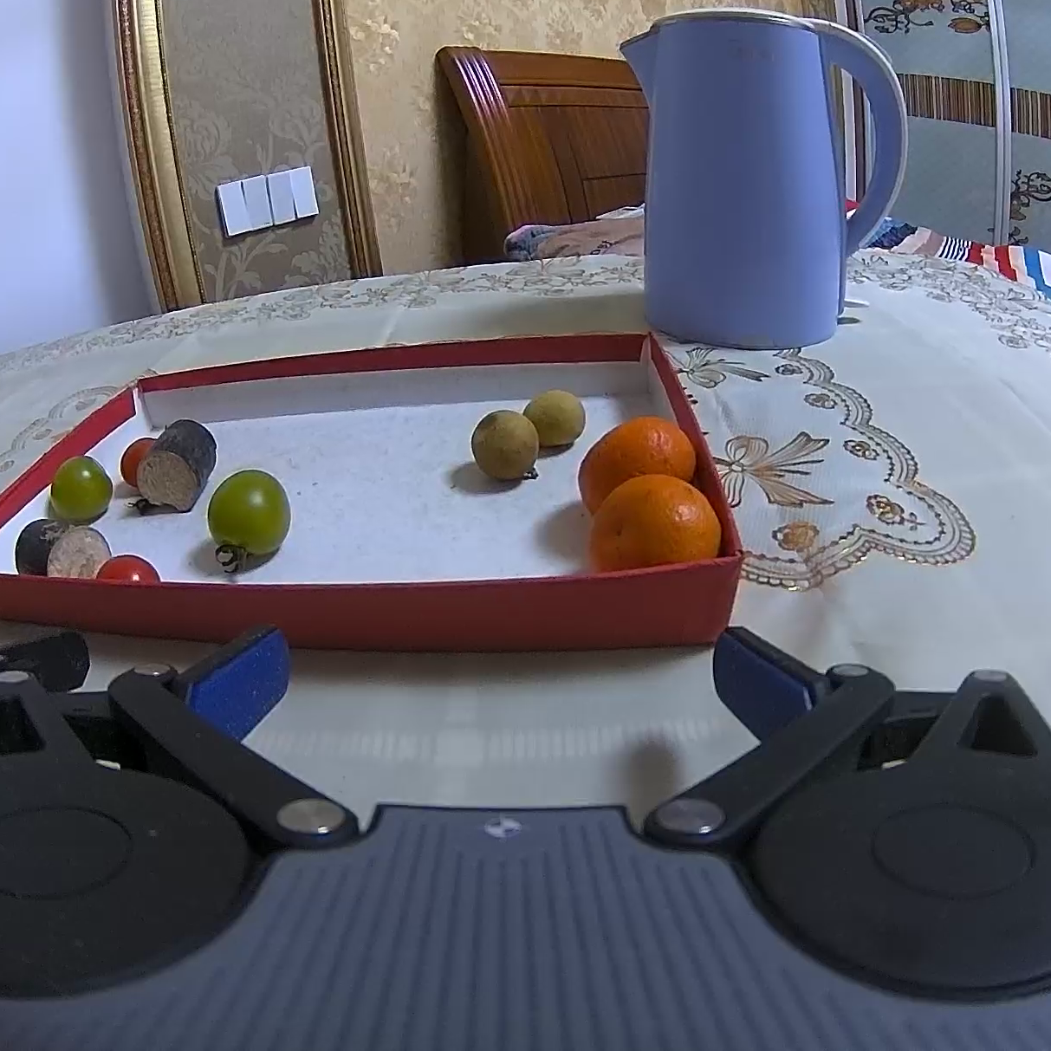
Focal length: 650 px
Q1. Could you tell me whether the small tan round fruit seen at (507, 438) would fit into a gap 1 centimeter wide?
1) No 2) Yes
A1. 1

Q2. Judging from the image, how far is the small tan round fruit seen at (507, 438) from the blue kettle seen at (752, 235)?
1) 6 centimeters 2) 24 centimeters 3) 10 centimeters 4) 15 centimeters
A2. 2

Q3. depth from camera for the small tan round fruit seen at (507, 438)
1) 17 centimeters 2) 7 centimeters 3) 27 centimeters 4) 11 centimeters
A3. 3

